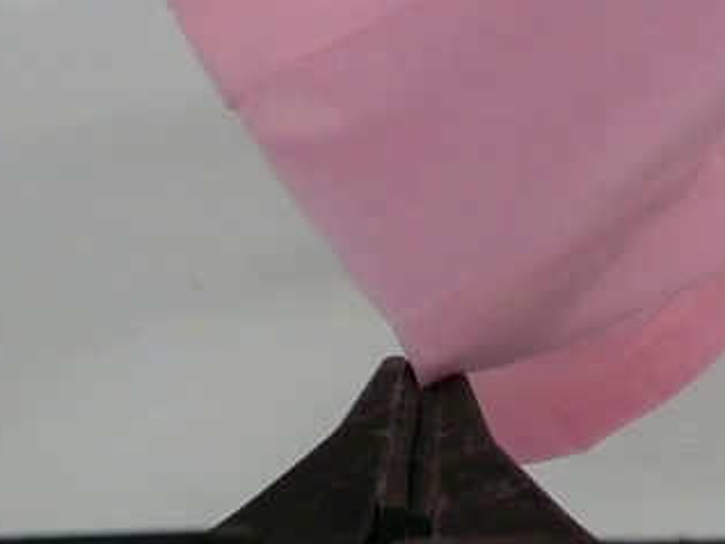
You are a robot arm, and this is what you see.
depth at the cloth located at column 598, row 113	8 inches
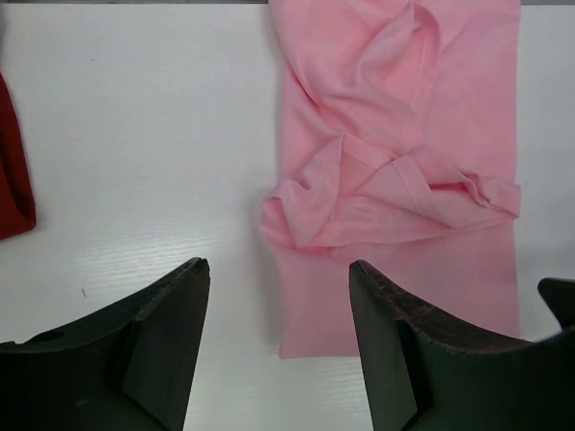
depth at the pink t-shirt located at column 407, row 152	12 inches
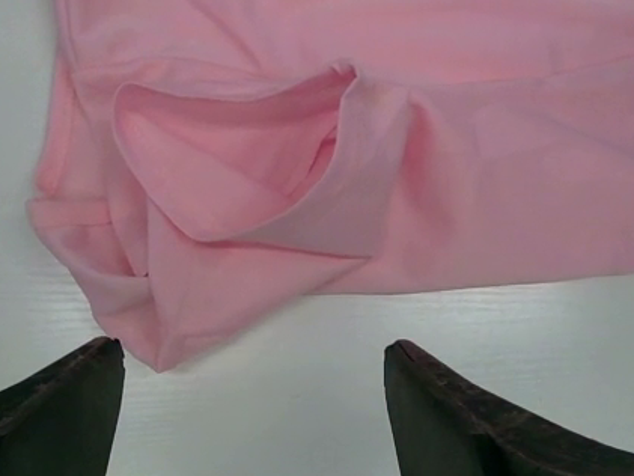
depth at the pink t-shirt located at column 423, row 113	12 inches
